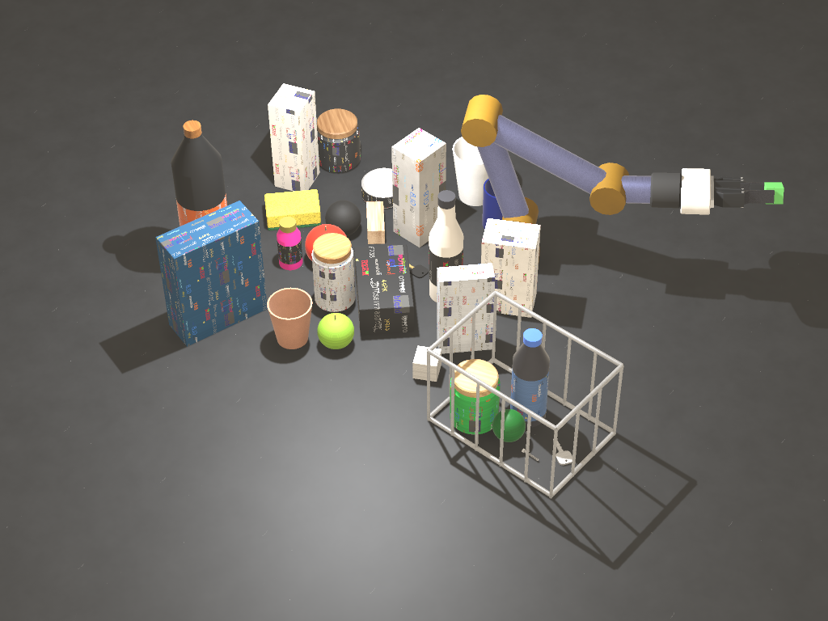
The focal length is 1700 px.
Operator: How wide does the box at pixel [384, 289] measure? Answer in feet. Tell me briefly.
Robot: It's about 0.3 feet across.
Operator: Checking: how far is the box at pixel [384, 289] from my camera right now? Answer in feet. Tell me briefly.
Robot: Estimated at 9.8 feet.
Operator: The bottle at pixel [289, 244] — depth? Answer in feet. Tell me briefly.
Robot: Somewhere near 10.0 feet.
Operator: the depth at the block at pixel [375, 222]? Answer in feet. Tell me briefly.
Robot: The depth is 10.3 feet.
